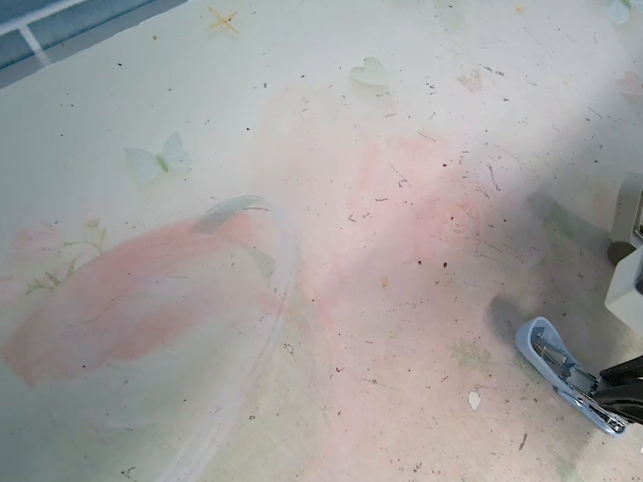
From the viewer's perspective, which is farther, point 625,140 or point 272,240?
point 625,140

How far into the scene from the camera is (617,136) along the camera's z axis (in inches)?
14.69

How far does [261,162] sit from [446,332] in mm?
195

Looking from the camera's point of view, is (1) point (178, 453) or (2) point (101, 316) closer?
(1) point (178, 453)

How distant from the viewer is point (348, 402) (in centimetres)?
25.9

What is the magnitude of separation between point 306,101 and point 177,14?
136 millimetres

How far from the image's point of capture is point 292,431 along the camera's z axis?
252 mm

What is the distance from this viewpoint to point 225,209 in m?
0.324

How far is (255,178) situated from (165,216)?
6.9 centimetres

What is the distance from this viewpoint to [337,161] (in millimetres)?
347

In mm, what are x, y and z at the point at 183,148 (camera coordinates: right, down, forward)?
(-103, -64, 347)

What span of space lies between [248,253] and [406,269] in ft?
0.390

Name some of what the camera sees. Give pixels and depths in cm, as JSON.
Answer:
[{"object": "stapler", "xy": [563, 364], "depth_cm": 26.2}]

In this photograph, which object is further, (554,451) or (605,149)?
(605,149)

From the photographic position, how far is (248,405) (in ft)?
0.852

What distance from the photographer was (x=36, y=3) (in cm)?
38.4

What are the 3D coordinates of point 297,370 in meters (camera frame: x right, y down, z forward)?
(-0.015, 0.083, 0.269)

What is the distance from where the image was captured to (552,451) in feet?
0.793
